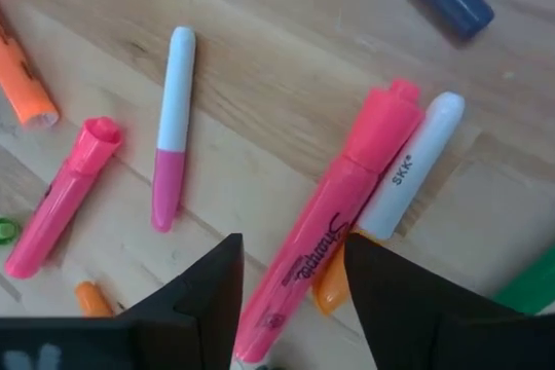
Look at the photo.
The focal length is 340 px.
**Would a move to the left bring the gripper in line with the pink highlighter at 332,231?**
No.

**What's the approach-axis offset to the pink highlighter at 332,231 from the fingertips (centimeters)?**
0.8 cm.

